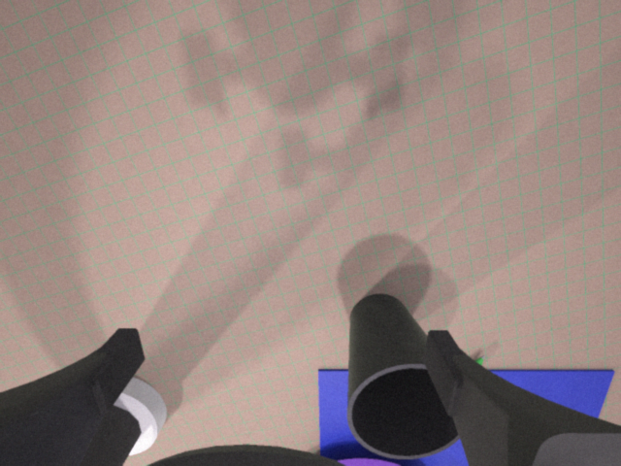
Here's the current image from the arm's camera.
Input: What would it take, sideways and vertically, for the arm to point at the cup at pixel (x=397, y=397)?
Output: right by 3.0 inches / down by 5.3 inches
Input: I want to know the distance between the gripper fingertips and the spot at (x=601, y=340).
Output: 13.7 inches
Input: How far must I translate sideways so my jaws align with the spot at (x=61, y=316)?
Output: left by 9.4 inches
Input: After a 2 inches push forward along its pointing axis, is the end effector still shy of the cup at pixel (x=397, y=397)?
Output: yes
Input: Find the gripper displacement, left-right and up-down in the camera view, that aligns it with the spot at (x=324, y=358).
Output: right by 0.9 inches / down by 6.1 inches
